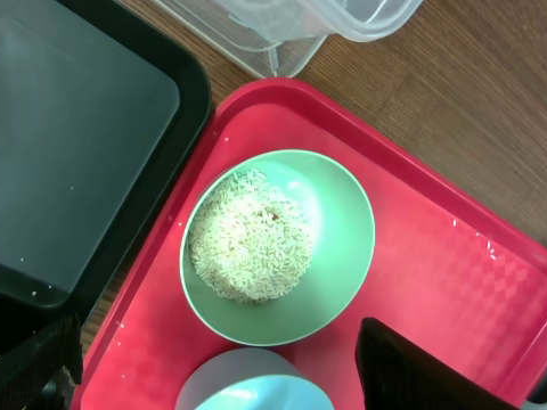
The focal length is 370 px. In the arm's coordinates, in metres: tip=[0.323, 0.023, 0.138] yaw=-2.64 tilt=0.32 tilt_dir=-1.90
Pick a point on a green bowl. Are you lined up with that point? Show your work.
Green bowl: at (270, 324)
Where the gripper would land: (166, 208)
Error right in the picture: about 0.064 m
Error up in the picture: about -0.076 m
Picture right, in the arm's axes = (cos(yaw), sin(yaw)) = (cos(-2.64), sin(-2.64)) = (-0.877, -0.481)
Picture up, in the arm's axes = (-sin(yaw), cos(yaw)) = (0.481, -0.877)
Move = error right * picture right + error up * picture up = 0.064 * (-0.877, -0.481) + (-0.076) * (0.481, -0.877) = (-0.093, 0.036) m
Goal = tip + move = (0.323, 0.023) + (-0.093, 0.036) = (0.230, 0.059) m
Length of the move = sqrt((-0.093)^2 + 0.036^2) = 0.100 m
Lined up (within 0.02 m)? 0.100 >= 0.02, so no
